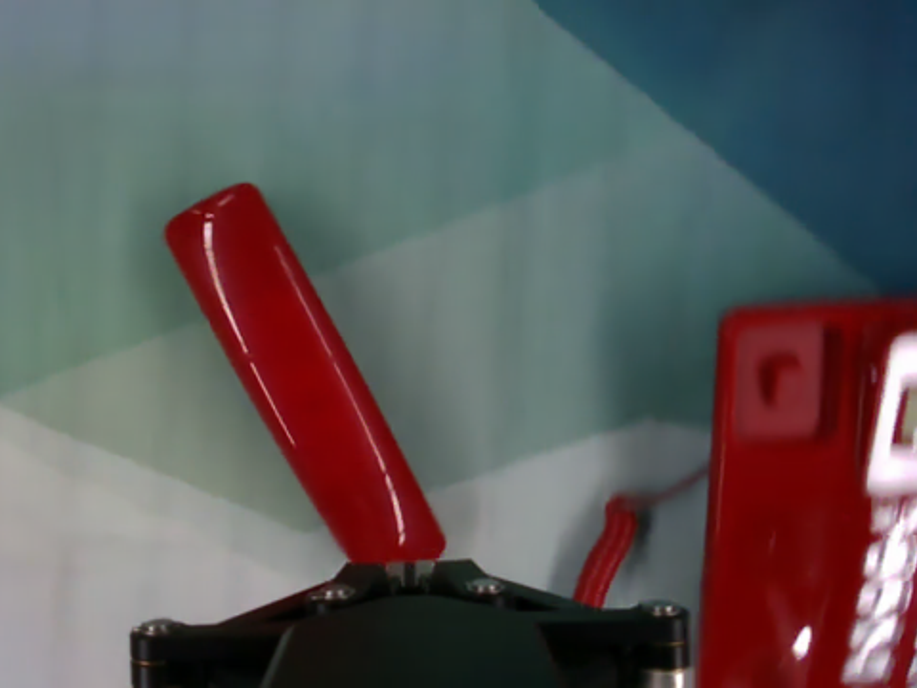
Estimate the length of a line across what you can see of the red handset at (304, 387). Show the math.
Actual size ≈ 4.7 cm
Edges: (260, 412), (352, 361)
Size in the image = sqrt((352 - 260)^2 + (412 - 361)^2) = 105 px
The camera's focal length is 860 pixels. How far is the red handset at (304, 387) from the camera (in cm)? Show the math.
Depth = focal length * actual size / size in the image = 860 * 4.7 / 105 = 38.5 cm
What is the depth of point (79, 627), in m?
0.42
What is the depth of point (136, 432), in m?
0.41
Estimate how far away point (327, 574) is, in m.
0.42
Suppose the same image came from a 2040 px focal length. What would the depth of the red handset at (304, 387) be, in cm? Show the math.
Depth = focal length * actual size / size in the image = 2040 * 4.7 / 105 = 91.3 cm
